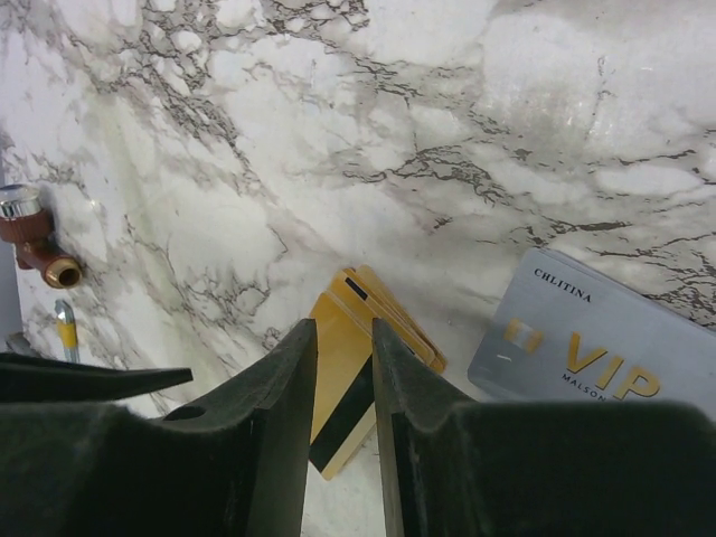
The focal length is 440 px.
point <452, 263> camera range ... 16.1 cm.
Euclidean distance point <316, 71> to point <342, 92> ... 1.7 cm.
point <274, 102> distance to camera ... 19.8 cm.
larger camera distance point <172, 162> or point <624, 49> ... Point <172, 162>.
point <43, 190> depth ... 38.6 cm.
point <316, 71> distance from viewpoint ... 18.1 cm.
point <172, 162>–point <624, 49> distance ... 22.9 cm.
